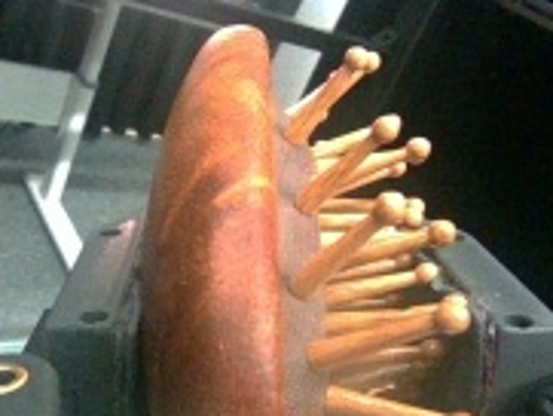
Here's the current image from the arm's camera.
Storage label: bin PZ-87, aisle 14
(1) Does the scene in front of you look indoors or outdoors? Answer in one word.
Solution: Indoors
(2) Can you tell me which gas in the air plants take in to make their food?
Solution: Plants take in carbon dioxide to make their food.
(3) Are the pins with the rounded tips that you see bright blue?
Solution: They aren't blue; the pins are a light tan, wood-like colour.
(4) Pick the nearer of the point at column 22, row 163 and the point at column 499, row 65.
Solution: the point at column 499, row 65
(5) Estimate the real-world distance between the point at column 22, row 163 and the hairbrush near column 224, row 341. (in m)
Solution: around 2.00 meters
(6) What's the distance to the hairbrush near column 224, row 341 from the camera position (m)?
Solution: around 0.07 meters
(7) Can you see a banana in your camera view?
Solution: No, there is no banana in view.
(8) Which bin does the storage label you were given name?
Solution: The label names bin PZ-87.
